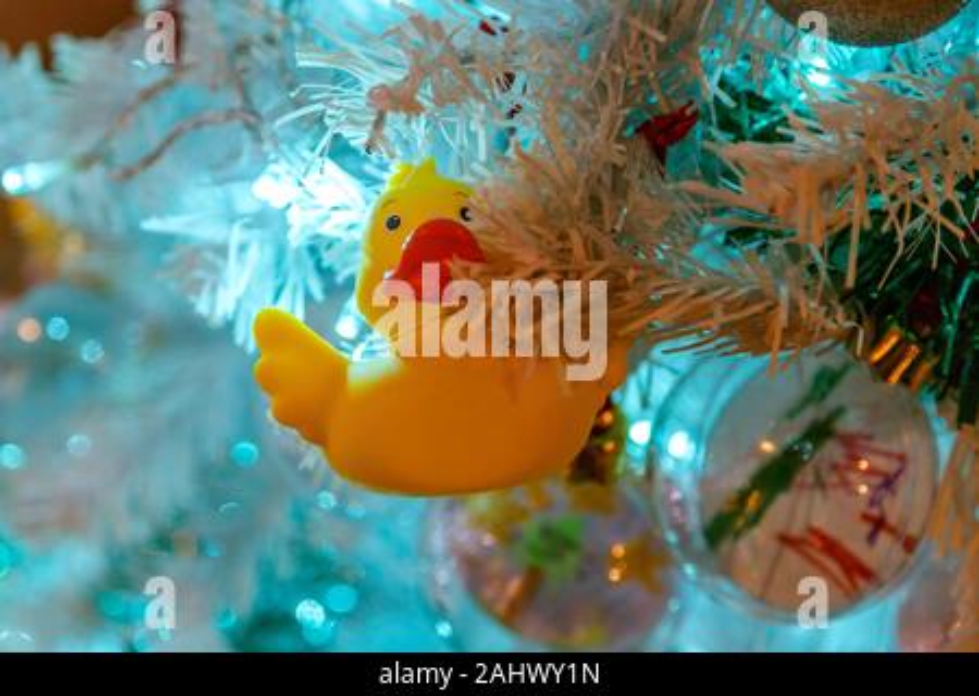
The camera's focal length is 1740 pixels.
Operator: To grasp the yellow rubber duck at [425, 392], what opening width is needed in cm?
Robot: Approximately 7.0 centimetres
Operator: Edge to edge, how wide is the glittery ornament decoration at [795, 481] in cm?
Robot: Approximately 7.0 centimetres
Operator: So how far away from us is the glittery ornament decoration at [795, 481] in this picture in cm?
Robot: Approximately 42.5 centimetres
